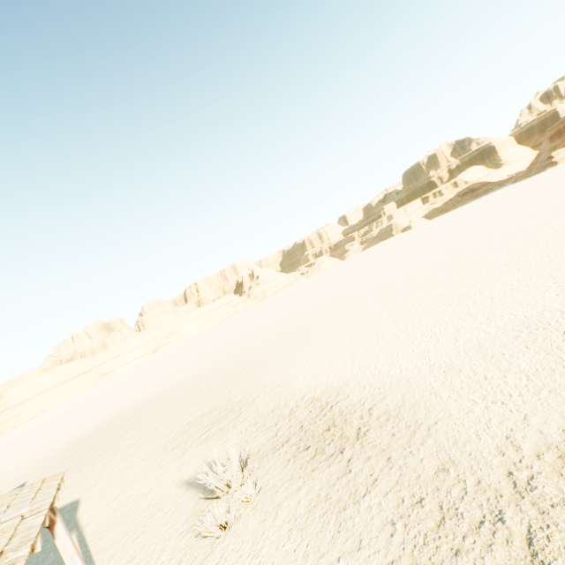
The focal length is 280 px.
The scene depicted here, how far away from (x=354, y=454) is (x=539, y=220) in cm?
2532

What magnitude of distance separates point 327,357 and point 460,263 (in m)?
13.4

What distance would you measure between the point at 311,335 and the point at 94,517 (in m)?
15.0

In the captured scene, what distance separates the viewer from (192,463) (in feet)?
35.4

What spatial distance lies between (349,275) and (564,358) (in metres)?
42.4

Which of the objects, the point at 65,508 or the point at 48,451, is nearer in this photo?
the point at 65,508

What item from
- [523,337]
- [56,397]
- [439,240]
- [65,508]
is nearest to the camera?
[523,337]

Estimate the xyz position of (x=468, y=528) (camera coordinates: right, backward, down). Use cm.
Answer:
(295, -448, 390)

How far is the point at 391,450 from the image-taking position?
676 cm

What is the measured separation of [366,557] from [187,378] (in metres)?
26.3

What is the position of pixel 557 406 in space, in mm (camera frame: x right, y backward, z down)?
(5651, -5805, 2549)

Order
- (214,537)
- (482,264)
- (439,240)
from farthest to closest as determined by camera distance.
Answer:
(439,240) → (482,264) → (214,537)

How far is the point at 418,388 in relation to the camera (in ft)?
28.2

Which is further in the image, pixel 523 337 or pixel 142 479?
pixel 142 479

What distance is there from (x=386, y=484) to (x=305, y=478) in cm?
220

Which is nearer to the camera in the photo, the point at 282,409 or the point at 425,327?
the point at 282,409

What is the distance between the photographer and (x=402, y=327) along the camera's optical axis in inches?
552

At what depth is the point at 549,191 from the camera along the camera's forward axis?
34.0 m

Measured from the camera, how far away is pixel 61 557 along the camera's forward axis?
8945 millimetres

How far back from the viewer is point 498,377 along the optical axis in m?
7.44

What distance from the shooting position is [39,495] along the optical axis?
4.62 meters

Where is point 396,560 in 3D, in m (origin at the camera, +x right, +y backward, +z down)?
(1.83, -4.53, 4.45)

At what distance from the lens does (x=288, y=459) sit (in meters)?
8.29
